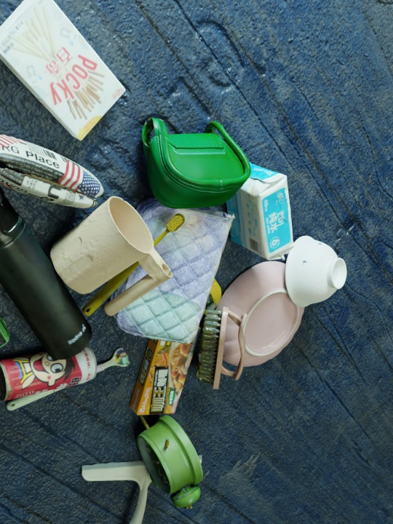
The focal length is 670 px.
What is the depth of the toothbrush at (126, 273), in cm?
87.0
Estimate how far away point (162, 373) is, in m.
1.02
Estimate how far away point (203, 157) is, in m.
0.83
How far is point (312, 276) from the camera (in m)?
1.05
